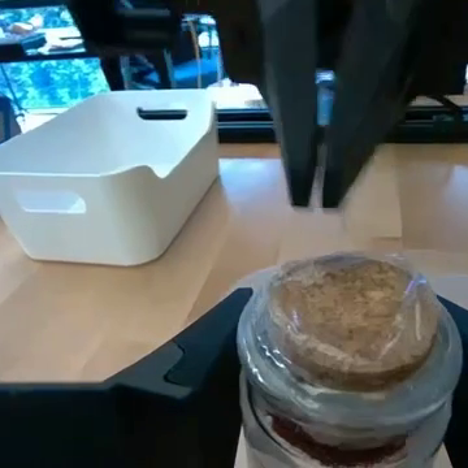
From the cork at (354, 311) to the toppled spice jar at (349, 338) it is 6 mm.
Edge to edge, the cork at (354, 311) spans 30 mm.
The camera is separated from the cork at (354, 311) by 76 mm.
